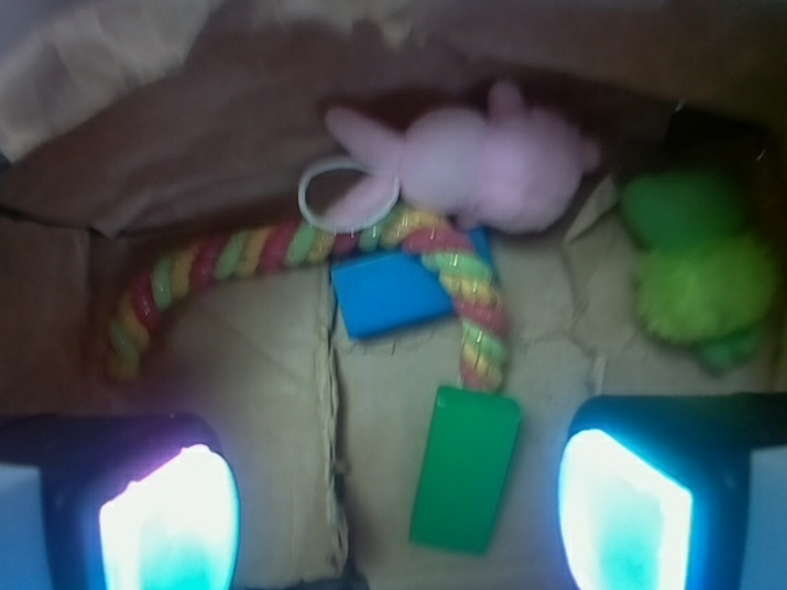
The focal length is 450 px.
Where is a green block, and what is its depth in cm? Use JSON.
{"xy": [467, 468], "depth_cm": 16.3}
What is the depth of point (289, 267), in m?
0.192
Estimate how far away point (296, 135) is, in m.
0.158
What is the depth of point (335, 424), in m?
0.183
